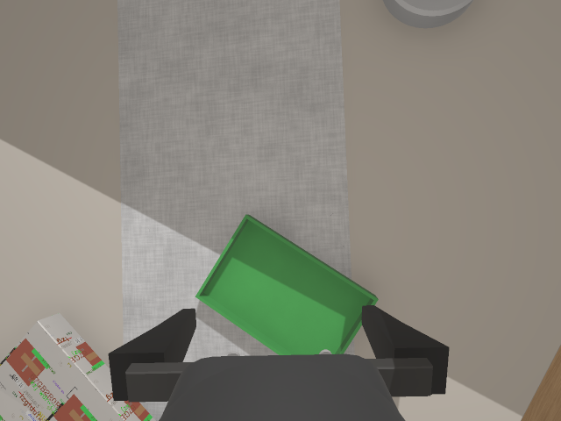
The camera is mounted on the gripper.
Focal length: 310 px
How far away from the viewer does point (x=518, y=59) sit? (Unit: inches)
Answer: About 11.2 inches.
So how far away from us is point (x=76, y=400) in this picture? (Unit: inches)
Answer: About 11.7 inches.
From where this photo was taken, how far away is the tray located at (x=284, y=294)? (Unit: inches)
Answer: About 11.8 inches.
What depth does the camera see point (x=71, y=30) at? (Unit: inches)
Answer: About 13.5 inches.
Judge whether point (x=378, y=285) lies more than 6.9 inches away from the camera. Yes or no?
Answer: Yes.
